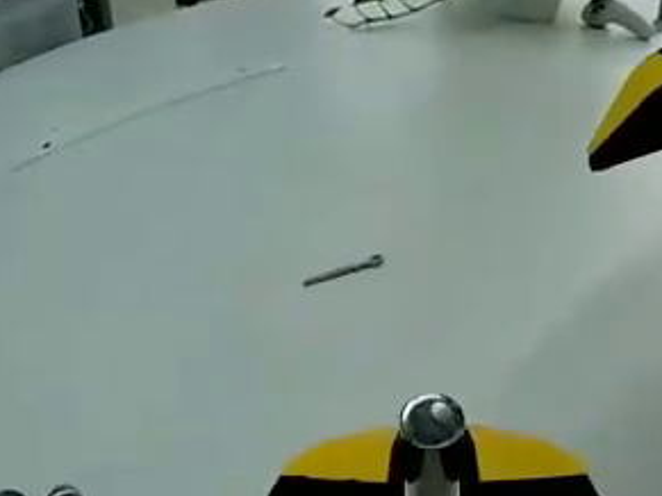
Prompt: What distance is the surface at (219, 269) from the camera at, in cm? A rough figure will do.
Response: The estimated depth of the surface at (219, 269) from the camera is 24 cm.

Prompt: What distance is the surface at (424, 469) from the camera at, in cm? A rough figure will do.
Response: The estimated depth of the surface at (424, 469) from the camera is 10 cm.

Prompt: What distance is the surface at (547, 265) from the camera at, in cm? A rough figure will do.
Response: The estimated depth of the surface at (547, 265) from the camera is 21 cm.

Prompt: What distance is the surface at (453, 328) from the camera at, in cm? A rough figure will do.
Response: The estimated depth of the surface at (453, 328) from the camera is 19 cm.

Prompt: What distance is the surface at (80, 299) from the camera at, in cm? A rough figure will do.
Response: The estimated depth of the surface at (80, 299) from the camera is 23 cm.

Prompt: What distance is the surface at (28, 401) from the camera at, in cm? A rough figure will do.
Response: The estimated depth of the surface at (28, 401) from the camera is 18 cm.

